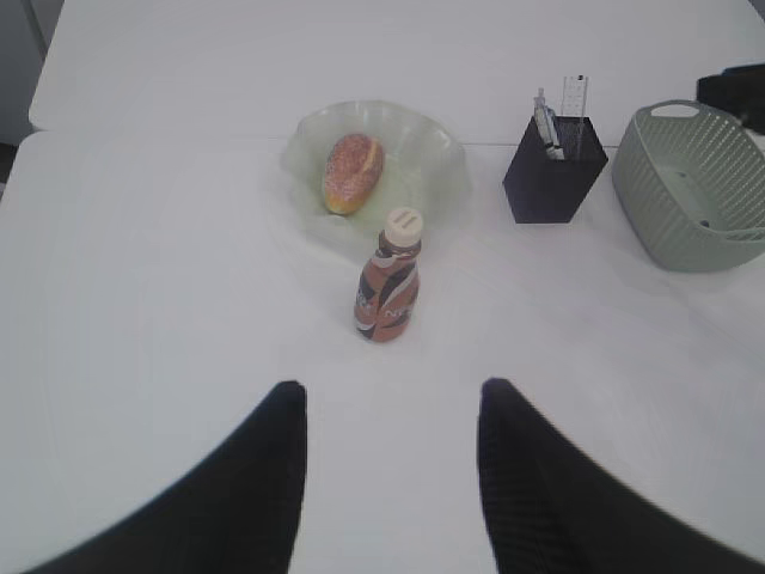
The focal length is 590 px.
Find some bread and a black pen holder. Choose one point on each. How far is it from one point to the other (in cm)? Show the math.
Bread: at (356, 158), depth ≈ 66.0 cm
Black pen holder: at (545, 188), depth ≈ 66.8 cm
Difference in the image plane ≈ 21.6 cm
Depth difference = 66.8 − 66.0 = 0.8 cm
Distance = √(difference in the image plane² + depth difference²) = √(21.6² + 0.8²) = 21.6 cm
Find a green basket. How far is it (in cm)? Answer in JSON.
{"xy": [689, 172], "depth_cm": 80.6}
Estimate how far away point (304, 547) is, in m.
0.483
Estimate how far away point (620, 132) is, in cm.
84.2
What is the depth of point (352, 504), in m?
0.506
